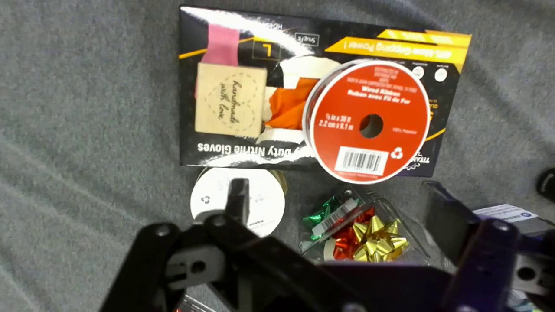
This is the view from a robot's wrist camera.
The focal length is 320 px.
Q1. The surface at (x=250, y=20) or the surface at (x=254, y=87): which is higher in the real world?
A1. It's the surface at (x=254, y=87).

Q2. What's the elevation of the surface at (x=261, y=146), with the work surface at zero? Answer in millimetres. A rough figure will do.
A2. Its height is 61 millimetres.

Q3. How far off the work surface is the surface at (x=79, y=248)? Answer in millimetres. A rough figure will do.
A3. It's 0 millimetres up.

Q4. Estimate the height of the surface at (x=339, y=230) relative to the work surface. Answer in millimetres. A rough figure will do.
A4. Its height is 70 millimetres.

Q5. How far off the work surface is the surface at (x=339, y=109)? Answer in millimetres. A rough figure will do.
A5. Its height is 93 millimetres.

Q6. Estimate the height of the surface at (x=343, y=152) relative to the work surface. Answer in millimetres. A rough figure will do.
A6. It's 93 millimetres up.

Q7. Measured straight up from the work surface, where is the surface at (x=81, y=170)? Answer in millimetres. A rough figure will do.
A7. Its height is 0 millimetres.

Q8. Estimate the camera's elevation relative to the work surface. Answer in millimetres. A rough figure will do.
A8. The camera is at 330 millimetres.

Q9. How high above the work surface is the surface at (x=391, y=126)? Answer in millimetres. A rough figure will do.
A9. It's 91 millimetres up.

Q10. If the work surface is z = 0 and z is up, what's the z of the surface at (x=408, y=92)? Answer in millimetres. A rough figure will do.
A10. Its height is 91 millimetres.

